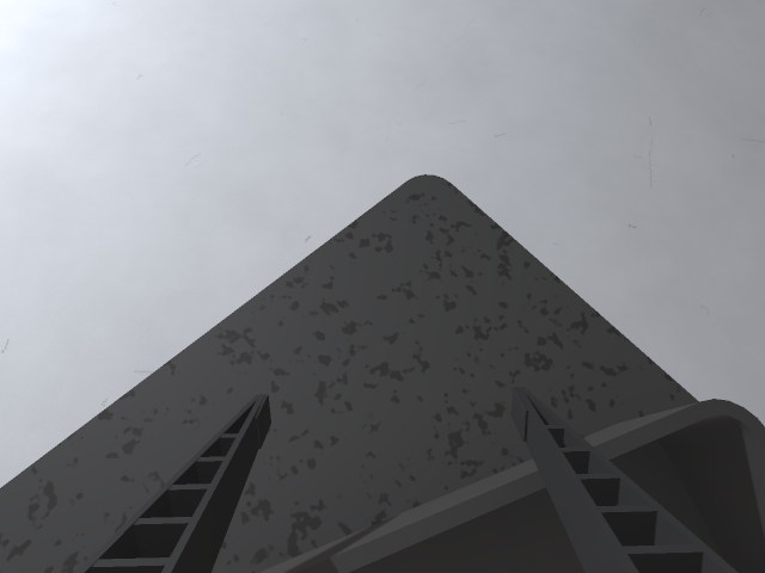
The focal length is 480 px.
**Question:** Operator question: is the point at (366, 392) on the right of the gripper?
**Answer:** nope

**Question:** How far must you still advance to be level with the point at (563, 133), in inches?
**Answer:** 5.5 in

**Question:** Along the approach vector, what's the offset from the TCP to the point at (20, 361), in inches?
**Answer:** 1.3 in

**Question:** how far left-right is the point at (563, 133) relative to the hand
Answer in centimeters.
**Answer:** right by 10.3 cm

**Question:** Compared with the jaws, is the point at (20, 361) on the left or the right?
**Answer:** left

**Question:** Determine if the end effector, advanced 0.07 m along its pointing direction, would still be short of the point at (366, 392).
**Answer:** nope

